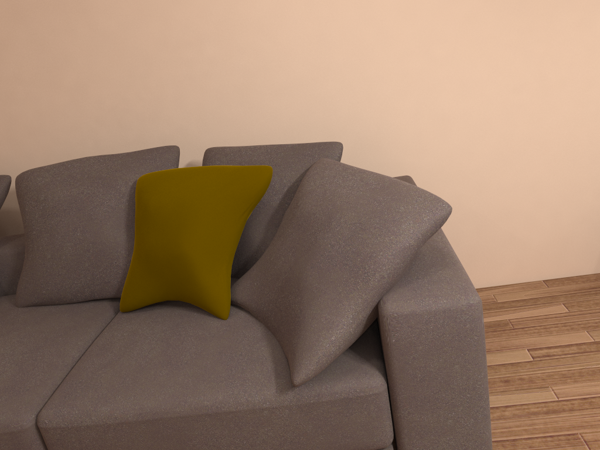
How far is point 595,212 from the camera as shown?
8.76 feet

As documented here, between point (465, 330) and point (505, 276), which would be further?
point (505, 276)

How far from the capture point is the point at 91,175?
2.19 m

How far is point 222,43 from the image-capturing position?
8.19 feet

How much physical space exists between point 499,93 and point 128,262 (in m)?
1.87

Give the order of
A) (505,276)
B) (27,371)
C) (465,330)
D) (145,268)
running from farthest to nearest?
(505,276) > (145,268) > (27,371) > (465,330)

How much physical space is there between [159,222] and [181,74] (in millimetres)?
1013

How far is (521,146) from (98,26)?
2152 mm

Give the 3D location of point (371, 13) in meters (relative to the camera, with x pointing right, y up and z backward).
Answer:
(0.33, 0.98, -2.41)

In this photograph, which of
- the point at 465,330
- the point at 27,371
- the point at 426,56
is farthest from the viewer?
the point at 426,56

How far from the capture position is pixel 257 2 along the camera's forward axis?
7.96 feet

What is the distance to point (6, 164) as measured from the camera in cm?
277

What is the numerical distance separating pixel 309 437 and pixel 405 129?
1639 mm

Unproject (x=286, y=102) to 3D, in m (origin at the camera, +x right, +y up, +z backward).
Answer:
(-0.07, 0.61, -2.57)

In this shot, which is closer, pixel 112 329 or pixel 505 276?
pixel 112 329

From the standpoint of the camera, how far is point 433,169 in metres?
2.64

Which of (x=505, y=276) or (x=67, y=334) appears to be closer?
(x=67, y=334)

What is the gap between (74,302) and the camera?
86.2 inches

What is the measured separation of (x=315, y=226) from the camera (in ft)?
5.10

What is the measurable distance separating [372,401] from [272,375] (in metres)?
0.29

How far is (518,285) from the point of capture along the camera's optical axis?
9.20 ft

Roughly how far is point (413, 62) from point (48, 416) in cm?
208

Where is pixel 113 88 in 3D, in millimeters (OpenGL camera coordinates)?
(-931, 685, -2601)
